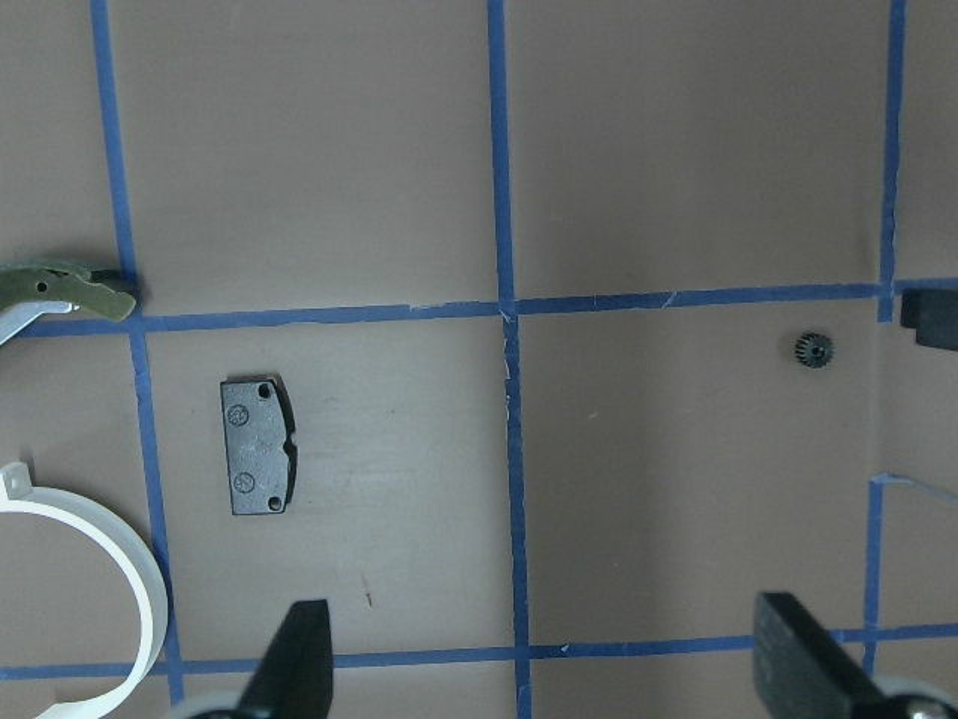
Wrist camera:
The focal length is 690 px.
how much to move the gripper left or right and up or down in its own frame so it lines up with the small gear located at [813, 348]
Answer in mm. Shift 198 mm right and 34 mm up.
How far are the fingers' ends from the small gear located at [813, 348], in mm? Close to 356 mm.
